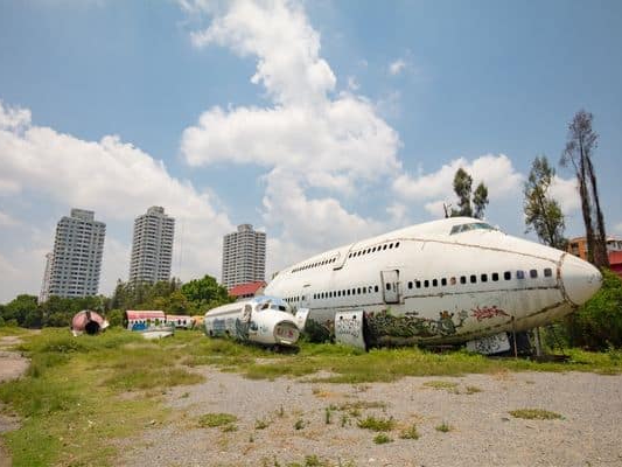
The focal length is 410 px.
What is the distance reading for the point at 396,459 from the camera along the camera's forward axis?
6841mm

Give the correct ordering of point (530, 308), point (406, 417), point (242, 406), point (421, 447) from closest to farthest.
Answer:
point (421, 447)
point (406, 417)
point (242, 406)
point (530, 308)

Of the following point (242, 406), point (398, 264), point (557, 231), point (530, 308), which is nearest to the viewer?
point (242, 406)

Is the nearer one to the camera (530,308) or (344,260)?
(530,308)

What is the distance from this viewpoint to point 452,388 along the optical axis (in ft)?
42.9

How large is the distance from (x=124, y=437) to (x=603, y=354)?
22.3m

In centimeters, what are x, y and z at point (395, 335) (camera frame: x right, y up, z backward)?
(494, -603, -2400)

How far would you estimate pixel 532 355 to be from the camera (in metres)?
20.2

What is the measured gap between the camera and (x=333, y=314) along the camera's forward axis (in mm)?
29342

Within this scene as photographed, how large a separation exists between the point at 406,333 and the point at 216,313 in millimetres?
19132

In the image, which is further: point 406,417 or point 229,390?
point 229,390

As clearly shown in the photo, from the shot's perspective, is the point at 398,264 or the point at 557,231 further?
the point at 557,231

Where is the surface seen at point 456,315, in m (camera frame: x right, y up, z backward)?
(7.48, -4.23, -20.93)

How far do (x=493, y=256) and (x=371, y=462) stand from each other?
16.2m

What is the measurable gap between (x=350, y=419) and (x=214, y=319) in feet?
94.9

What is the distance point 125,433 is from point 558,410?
10206 mm

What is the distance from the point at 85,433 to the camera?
916 centimetres

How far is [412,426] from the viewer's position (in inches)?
343

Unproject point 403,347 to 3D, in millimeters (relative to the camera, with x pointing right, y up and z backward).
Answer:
(5454, -6753, -24131)

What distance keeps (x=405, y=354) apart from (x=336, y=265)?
1085 cm

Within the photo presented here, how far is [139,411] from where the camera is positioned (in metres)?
11.3

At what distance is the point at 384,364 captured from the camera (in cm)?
1841

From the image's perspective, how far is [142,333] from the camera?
47947mm
